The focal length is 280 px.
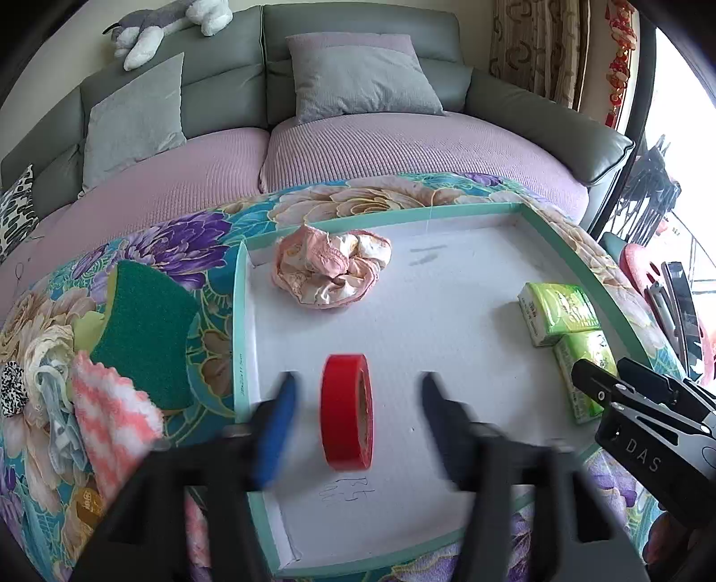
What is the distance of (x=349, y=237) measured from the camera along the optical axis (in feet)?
0.63

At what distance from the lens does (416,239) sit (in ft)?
0.79

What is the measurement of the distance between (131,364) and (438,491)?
181 mm

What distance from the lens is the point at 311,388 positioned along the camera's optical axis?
0.521 ft

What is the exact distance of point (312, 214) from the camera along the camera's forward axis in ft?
0.90

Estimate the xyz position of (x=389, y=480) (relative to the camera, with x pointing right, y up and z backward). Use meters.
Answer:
(0.017, -0.092, -0.126)

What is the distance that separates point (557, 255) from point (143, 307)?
34.6 centimetres

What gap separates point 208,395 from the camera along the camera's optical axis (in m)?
0.16

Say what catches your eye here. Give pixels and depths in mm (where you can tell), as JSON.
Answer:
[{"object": "pink-and-white striped cloth", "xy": [112, 417]}, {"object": "green sponge", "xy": [143, 336], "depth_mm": 127}, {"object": "crumpled pink floral cloth", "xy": [331, 273], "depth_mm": 175}, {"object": "black-and-white scrunchie", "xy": [14, 390]}, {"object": "red tape roll", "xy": [347, 412], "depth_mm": 100}, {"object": "sofa", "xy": [403, 148], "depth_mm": 414}]

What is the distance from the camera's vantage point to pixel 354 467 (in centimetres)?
10.6

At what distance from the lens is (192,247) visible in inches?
9.78

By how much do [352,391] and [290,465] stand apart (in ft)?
0.23

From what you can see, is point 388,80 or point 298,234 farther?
point 388,80

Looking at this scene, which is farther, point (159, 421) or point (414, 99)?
point (414, 99)

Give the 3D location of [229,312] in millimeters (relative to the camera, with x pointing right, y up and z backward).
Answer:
(-99, -3, -198)

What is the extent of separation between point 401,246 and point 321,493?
0.650 feet

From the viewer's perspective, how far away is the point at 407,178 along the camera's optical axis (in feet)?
1.10

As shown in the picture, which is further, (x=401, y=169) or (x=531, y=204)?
(x=401, y=169)
